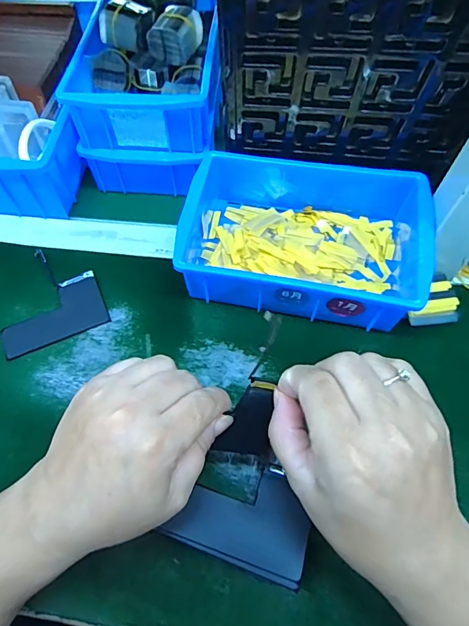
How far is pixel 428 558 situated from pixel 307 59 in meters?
0.307

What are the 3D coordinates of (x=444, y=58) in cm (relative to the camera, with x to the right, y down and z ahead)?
(13.8, -16.9, 29.1)

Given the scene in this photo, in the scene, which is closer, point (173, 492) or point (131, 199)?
point (173, 492)

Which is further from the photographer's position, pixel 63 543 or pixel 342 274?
pixel 342 274

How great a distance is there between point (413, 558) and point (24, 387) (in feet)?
0.999

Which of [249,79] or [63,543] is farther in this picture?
[249,79]

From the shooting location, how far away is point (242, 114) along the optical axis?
14.05 inches

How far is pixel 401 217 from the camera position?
41.3 centimetres

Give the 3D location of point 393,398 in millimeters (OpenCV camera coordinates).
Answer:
(73, 40, 207)

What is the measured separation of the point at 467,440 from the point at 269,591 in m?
0.190

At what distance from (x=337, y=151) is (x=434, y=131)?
0.076m

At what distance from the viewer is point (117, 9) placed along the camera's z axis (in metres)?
0.386

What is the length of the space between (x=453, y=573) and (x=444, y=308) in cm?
22.5

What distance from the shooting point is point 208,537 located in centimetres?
27.5

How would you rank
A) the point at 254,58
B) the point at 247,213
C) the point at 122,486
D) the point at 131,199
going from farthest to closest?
the point at 131,199 > the point at 247,213 > the point at 254,58 > the point at 122,486

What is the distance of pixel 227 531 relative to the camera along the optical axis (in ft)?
0.900

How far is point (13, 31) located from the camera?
516mm

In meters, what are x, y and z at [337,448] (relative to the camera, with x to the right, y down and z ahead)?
(0.044, 0.059, 0.193)

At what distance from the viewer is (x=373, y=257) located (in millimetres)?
407

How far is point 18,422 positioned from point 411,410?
0.965ft

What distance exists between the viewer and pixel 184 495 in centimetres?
22.0

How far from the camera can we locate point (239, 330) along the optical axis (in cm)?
38.2

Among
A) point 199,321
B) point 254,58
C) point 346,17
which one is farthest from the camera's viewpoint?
point 199,321
